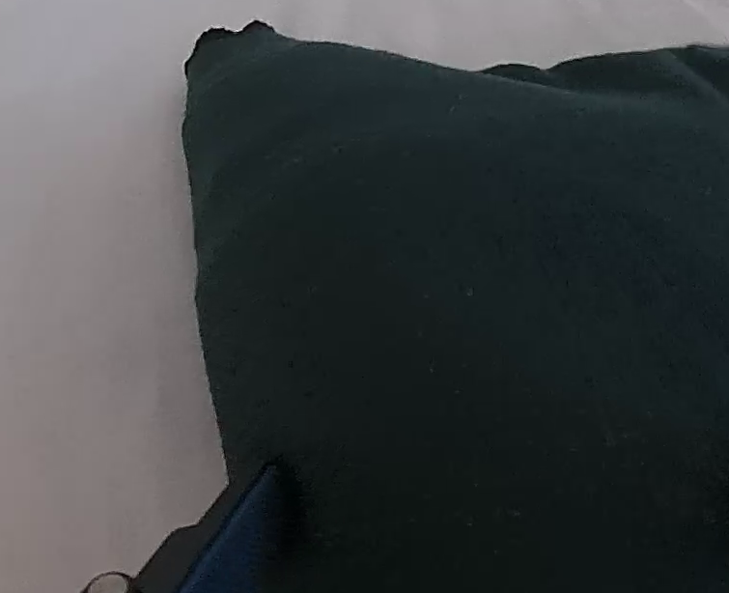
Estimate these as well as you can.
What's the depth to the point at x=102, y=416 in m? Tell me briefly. Estimated at 0.163 m.
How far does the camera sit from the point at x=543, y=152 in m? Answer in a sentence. I'd estimate 0.128 m.
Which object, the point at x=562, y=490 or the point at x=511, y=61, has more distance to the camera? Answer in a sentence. I think the point at x=511, y=61.
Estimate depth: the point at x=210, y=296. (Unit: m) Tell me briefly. Approximately 0.148 m.
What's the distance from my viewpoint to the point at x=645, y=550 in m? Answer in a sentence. That's 0.087 m.
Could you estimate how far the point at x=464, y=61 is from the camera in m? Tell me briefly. Roughly 0.235 m from the viewpoint.
